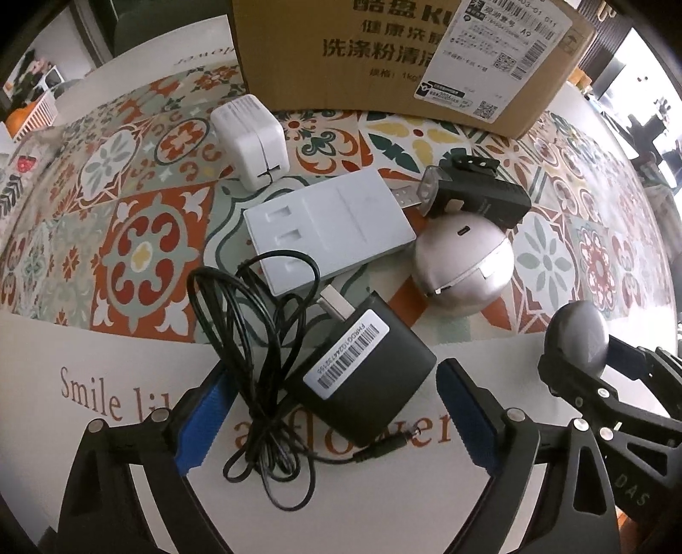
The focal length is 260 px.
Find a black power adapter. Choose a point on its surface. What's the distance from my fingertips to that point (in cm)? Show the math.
Where the fingertips would meet: at (337, 358), depth ≈ 13.1 cm
Black power adapter: at (370, 366), depth ≈ 9.5 cm
Ahead = object depth - fingertip depth = 9.5 - 13.1 = -3.6 cm
Right of the fingertips ≈ 1.2 cm
Down from the fingertips ≈ -0.6 cm
Total distance = sqrt(ahead^2 + right^2 + down^2) = sqrt((-3.6)^2 + 1.2^2 + (-0.6)^2) = 3.8 cm
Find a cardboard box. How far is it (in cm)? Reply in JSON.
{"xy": [294, 72], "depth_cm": 12.5}
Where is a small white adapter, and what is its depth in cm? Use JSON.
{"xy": [249, 133], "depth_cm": 10.2}
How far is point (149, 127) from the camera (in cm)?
15.9
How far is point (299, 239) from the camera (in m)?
0.12
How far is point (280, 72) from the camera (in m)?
0.12
